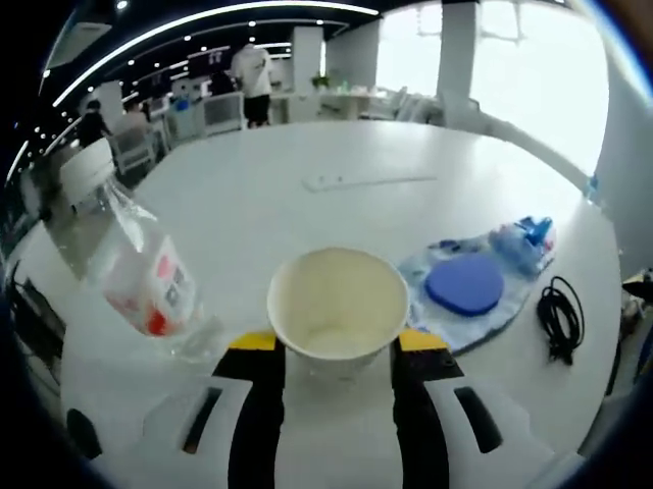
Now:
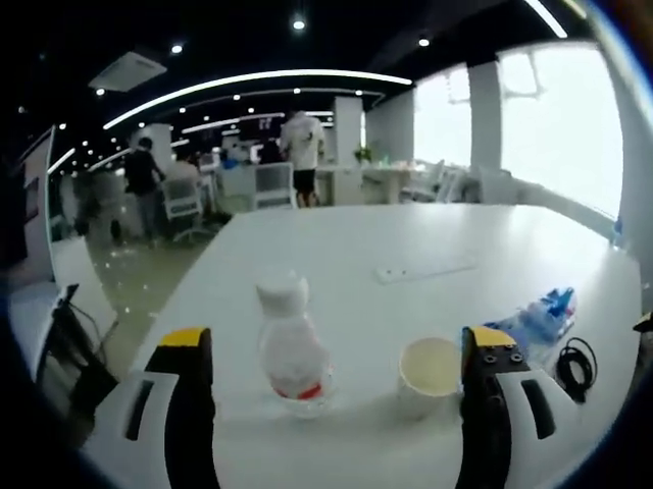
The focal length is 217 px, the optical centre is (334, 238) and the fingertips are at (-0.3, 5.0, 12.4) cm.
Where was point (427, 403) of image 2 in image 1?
[342, 368]
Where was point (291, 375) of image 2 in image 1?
[130, 300]
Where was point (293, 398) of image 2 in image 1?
[149, 334]
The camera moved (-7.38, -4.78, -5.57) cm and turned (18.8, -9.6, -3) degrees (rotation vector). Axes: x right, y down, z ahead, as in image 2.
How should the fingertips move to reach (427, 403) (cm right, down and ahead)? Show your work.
Match in image 1: (342, 368)
Lens distortion: too large to triangulate
Depth by eye ≈ 14.2 cm
Right of the camera ≈ 8.5 cm
Down from the camera ≈ 15.2 cm
From the fingertips = (right, down, depth) − fingertips = (8.5, 15.2, 14.2) − (-0.3, 5.0, 12.4) = (8.8, 10.2, 1.8) cm
Between the fingers? no
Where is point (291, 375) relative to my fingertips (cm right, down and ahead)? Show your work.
Match in image 1: (130, 300)
Lens distortion: too large to triangulate
Depth by eye ≈ 13.0 cm
Right of the camera ≈ -3.1 cm
Down from the camera ≈ 9.8 cm
From the fingertips = (right, down, depth) − fingertips = (-3.1, 9.8, 13.0) − (-0.3, 5.0, 12.4) = (-2.8, 4.8, 0.6) cm
Between the fingers? no
